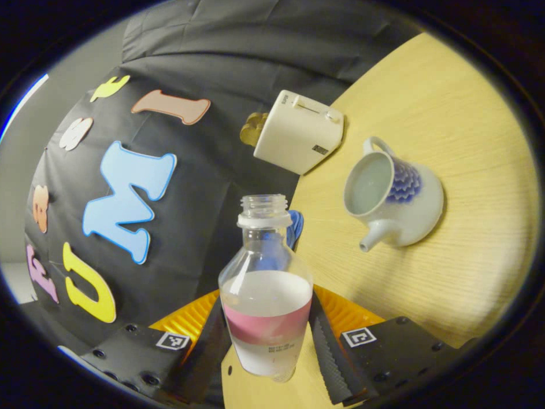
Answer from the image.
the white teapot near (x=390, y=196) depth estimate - 0.112 meters
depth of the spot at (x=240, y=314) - 0.093 meters
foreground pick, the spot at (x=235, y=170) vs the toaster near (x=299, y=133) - the toaster near (x=299, y=133)
